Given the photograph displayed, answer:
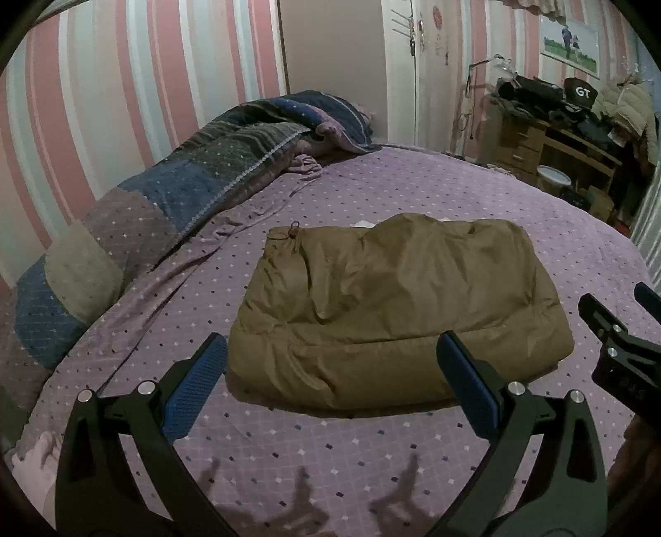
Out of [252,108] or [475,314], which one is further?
[252,108]

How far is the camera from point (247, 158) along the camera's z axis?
0.61m

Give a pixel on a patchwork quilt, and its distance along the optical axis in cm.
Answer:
(165, 190), 48.2 cm

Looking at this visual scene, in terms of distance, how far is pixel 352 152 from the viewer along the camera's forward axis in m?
0.92

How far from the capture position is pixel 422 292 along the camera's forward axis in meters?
0.28

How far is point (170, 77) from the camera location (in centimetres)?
62.2

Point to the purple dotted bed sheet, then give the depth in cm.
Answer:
[413,186], 78.3 cm

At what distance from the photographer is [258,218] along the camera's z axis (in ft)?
2.12

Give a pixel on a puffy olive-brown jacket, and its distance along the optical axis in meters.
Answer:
(393,310), 0.282 meters

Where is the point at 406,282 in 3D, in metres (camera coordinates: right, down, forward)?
(0.090, 0.020, 0.292)

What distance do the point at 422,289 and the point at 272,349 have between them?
0.19 metres

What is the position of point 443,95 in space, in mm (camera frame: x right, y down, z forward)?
(918, -1377, 1592)

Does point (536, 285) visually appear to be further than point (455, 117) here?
No

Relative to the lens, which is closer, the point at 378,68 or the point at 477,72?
the point at 378,68

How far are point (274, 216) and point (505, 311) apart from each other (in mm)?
582

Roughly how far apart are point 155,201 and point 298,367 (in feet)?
1.54

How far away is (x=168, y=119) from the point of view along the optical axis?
2.344 feet

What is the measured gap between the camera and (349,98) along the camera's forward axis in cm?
86.6

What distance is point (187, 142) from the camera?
2.337 feet

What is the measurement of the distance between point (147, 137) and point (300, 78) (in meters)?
0.68
